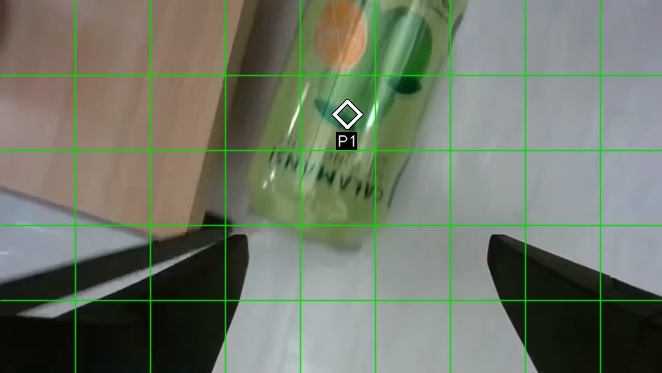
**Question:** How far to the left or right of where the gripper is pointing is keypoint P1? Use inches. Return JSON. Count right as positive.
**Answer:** {"right_in": -0.2}

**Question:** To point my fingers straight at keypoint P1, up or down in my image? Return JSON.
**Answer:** {"answer": "up"}

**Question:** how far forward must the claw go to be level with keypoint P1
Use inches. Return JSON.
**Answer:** {"answer_in": 1.0}

